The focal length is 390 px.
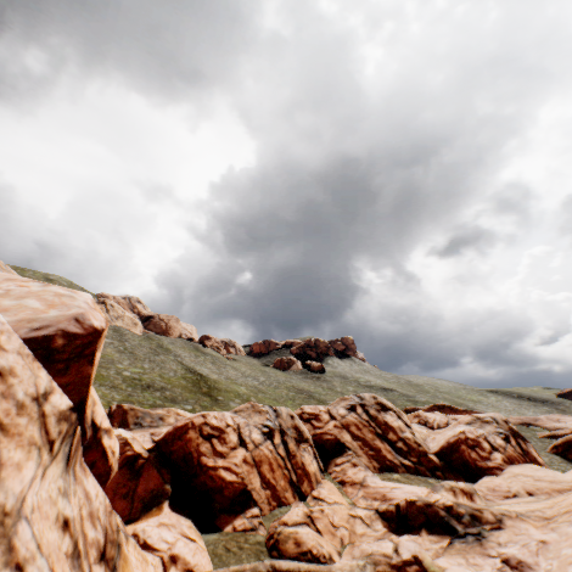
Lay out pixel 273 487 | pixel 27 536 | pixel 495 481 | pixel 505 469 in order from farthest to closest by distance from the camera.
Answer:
pixel 505 469 → pixel 495 481 → pixel 273 487 → pixel 27 536

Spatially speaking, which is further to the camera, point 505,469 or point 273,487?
point 505,469

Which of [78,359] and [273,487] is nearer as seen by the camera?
[78,359]

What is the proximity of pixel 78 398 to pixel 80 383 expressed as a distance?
535mm

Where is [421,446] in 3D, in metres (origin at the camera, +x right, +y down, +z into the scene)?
(14.93, 17.78, 43.21)

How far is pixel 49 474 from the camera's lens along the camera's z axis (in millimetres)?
8097

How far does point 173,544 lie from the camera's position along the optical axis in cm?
2193

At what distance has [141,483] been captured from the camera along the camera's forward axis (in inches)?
1038

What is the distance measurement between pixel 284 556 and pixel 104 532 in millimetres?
16638

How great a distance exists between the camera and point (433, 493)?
30.3 meters

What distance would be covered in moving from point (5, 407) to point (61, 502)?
2.84 metres

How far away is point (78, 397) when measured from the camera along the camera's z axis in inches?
514

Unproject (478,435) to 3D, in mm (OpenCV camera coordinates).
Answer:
(22382, 17465, 45671)

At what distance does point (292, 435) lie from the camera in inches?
1443

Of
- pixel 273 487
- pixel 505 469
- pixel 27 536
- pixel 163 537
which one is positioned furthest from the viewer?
pixel 505 469

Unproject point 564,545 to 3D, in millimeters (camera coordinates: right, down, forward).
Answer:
(15990, 15029, 22677)

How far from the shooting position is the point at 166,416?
38536 mm

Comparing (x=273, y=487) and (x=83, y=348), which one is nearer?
(x=83, y=348)

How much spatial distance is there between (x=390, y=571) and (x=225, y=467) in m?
12.5

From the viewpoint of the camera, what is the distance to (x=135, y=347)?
2859 inches

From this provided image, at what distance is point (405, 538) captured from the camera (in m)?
25.6

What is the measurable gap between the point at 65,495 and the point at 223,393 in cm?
5140

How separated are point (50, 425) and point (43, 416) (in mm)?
262
